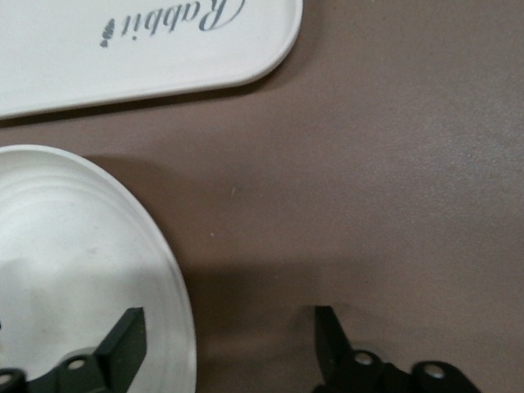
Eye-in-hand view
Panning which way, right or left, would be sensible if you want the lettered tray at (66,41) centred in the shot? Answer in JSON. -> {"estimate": "left"}
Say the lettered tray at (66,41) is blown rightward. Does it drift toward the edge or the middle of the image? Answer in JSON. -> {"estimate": "the middle"}
